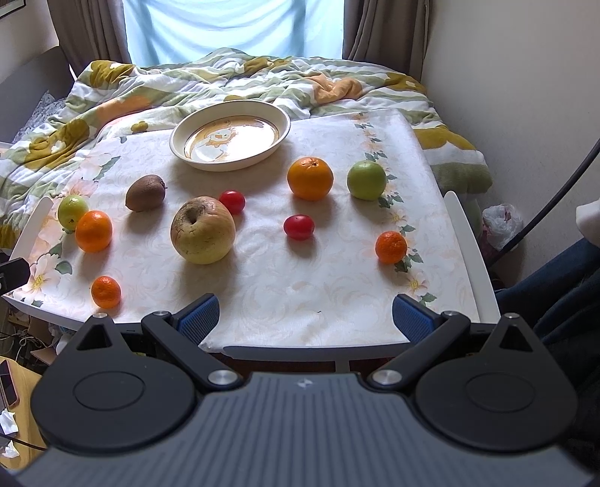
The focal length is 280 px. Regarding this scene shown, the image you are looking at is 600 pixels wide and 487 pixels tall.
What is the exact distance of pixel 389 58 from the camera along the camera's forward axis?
1.272 metres

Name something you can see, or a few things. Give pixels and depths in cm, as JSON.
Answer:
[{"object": "kiwi", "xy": [145, 192], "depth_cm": 32.2}, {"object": "big blemished yellow apple", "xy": [203, 230], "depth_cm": 25.7}, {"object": "empty cream dish", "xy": [176, 144], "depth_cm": 39.6}, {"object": "table", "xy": [337, 292], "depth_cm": 28.1}, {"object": "white bag", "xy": [501, 224], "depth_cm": 68.2}, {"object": "green apple", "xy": [366, 180], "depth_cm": 33.8}]

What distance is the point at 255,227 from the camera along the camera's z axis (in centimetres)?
33.1

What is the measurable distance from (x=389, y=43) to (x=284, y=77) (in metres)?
0.686

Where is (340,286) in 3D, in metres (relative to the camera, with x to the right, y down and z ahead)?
(0.039, 0.058, 0.286)

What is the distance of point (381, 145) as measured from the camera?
0.442 metres

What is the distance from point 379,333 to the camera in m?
0.252

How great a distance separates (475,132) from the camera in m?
0.867

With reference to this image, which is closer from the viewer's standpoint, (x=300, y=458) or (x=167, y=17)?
(x=300, y=458)

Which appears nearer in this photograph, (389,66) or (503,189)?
(503,189)

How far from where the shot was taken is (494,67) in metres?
0.668

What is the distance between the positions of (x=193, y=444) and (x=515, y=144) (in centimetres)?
97.0

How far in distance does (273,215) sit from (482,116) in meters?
0.917

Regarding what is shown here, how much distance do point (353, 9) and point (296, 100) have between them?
2.690 feet

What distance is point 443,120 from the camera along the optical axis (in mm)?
1093

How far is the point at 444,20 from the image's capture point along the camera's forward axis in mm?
872

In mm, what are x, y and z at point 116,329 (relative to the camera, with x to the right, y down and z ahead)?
(-59, 32, 70)
